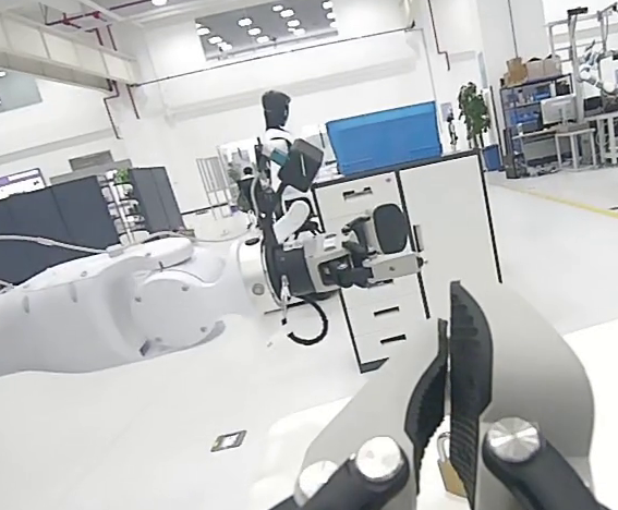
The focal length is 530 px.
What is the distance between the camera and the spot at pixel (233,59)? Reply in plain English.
The spot at pixel (233,59) sits about 20.4 feet away.
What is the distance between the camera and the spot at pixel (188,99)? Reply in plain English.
The spot at pixel (188,99) sits about 20.6 feet away.
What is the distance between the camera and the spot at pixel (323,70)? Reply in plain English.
The spot at pixel (323,70) sits about 20.2 feet away.
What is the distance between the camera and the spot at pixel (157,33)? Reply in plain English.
The spot at pixel (157,33) sits about 21.0 feet away.
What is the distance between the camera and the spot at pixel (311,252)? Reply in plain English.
The spot at pixel (311,252) sits about 1.7 feet away.
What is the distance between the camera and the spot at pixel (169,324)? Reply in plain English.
The spot at pixel (169,324) sits about 1.8 feet away.
